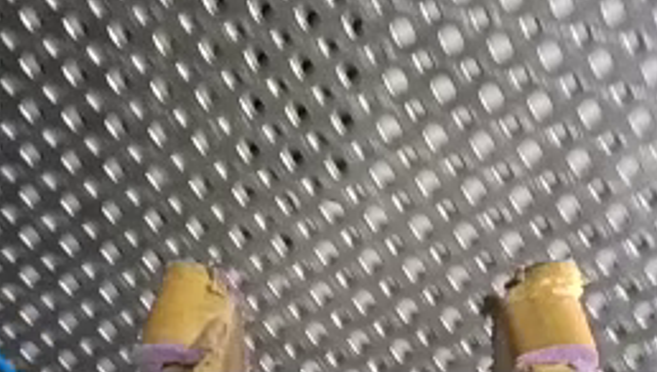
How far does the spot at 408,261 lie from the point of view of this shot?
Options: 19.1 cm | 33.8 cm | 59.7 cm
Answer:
33.8 cm
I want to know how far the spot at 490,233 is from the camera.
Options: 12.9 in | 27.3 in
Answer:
12.9 in
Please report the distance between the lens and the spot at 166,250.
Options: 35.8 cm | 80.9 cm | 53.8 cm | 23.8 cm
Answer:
35.8 cm
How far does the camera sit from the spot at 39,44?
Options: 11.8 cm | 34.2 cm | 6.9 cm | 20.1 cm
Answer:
34.2 cm
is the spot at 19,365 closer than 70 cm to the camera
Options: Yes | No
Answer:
Yes
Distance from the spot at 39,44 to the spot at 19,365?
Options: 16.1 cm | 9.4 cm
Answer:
16.1 cm
